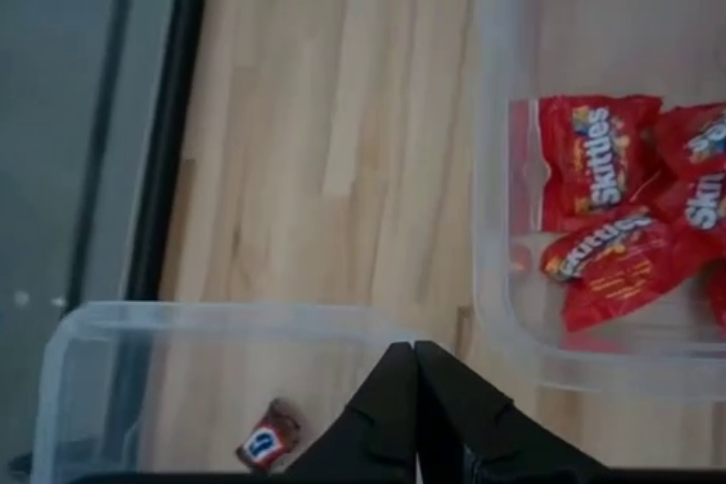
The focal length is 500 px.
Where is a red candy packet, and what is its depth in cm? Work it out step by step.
Location: (599, 158)
Edges: (599, 95), (599, 212)
Apparent size = 212 - 95 = 117 px
True size ~ 6.8 cm
Distance from the camera = focal length * true size / apparent size = 500 * 6.8 / 117 = 29.1 cm
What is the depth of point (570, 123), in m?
0.294
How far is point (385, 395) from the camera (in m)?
0.077
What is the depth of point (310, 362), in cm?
35.2
